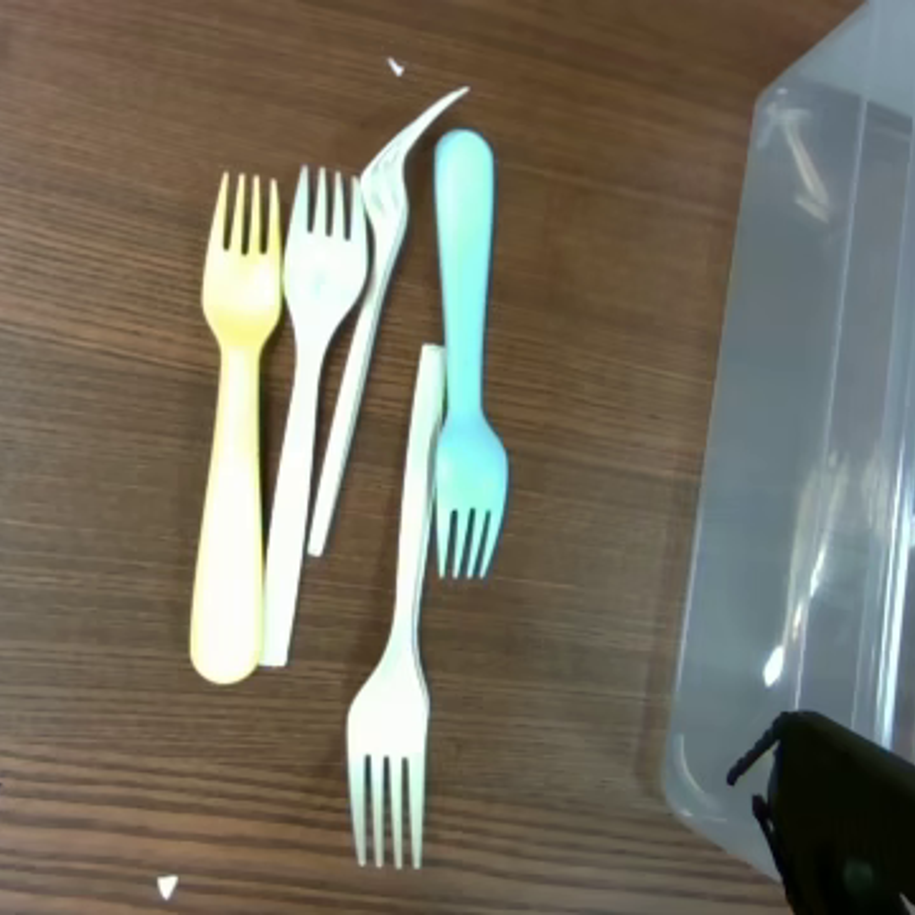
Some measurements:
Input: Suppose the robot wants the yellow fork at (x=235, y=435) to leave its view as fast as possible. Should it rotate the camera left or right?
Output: Right
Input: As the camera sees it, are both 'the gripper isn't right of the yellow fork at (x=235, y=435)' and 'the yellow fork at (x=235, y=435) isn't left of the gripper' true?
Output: No
